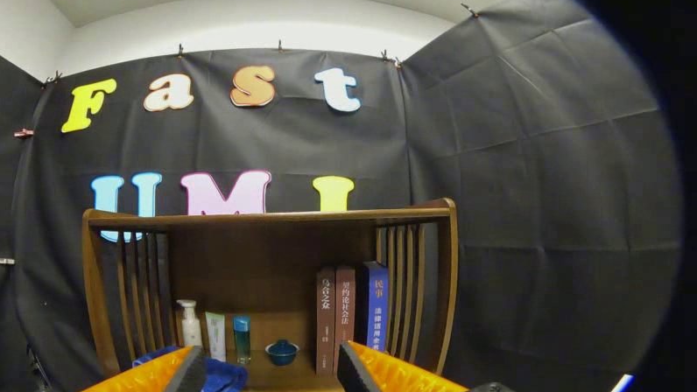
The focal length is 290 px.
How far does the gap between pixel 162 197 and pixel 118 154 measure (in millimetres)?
304

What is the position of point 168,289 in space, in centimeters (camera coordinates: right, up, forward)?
(-41.8, -25.2, 54.7)

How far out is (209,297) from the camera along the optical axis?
0.60m

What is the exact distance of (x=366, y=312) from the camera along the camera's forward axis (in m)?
0.52

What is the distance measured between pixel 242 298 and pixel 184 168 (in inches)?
24.71

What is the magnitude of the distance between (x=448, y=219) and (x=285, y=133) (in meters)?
0.84

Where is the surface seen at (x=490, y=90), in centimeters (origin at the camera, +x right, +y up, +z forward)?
(57.2, 46.4, 92.5)

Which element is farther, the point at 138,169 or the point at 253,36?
the point at 253,36

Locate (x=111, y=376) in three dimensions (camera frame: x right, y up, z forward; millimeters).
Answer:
(-336, -313, 231)

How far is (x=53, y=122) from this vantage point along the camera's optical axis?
75.1cm

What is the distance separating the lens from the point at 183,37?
113.2cm

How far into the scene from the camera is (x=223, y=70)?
1.10 metres

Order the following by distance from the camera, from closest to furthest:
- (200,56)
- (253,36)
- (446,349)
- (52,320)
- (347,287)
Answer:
(446,349) → (347,287) → (52,320) → (200,56) → (253,36)

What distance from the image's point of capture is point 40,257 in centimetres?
62.2

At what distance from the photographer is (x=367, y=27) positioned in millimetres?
1495

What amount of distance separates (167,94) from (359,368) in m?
1.32

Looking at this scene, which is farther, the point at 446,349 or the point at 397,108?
the point at 397,108

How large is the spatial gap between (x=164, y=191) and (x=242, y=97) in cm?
55.1

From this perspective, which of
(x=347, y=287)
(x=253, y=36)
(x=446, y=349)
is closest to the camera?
(x=446, y=349)

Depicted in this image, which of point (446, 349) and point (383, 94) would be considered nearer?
point (446, 349)

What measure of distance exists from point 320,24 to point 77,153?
4.902 ft

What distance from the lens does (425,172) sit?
119.4 cm

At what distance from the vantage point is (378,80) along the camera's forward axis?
1.32m
